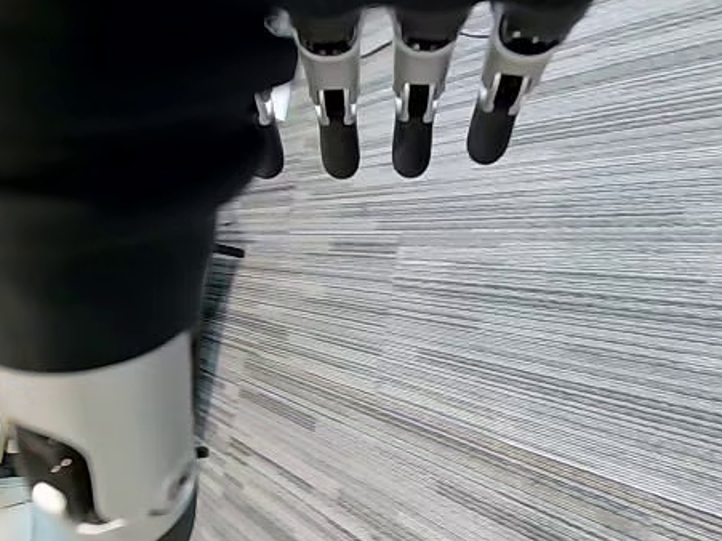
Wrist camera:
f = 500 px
**Question:** Report the depth value at point (461, 352).
**Answer:** 30.1 in

**Question:** Report the depth value at point (497, 196).
**Answer:** 30.4 in

**Question:** Report the depth value at point (689, 330).
**Answer:** 22.8 in

**Question:** Report the depth value at point (45, 463).
**Answer:** 2.5 in

**Question:** Report the depth value at point (407, 188).
**Answer:** 35.3 in

**Question:** Report the depth value at point (703, 463).
**Answer:** 21.5 in

**Question:** Along the viewing direction, how far away is point (425, 324)?
**Answer:** 32.3 in

